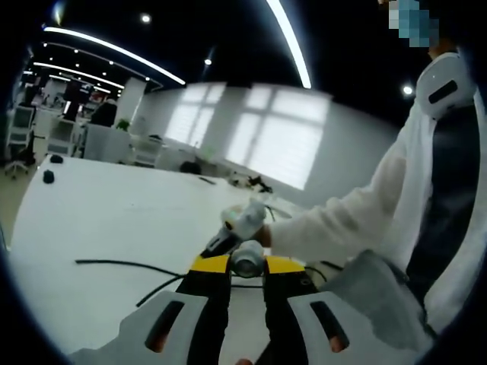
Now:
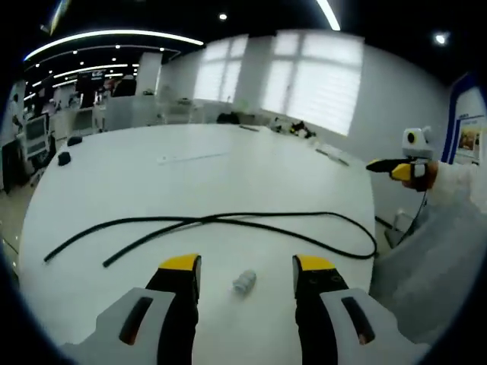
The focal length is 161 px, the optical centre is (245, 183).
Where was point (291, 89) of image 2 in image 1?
[255, 142]
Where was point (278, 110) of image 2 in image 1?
[240, 162]
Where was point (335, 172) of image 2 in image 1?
hidden
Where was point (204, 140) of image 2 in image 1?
[166, 189]
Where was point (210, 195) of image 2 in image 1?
[166, 243]
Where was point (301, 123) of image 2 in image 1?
[258, 178]
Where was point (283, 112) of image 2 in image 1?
[244, 164]
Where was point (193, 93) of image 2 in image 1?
[165, 131]
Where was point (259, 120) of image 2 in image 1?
[220, 170]
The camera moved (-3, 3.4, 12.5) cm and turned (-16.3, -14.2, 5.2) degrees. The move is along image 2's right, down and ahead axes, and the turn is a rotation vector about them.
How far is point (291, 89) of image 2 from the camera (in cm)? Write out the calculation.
Match in image 1: (255, 142)
Lens distortion: too large to triangulate
Depth by eye: about 217.3 cm
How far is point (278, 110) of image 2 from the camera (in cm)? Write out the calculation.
Match in image 1: (240, 162)
Lens distortion: too large to triangulate
Depth by eye: about 241.9 cm
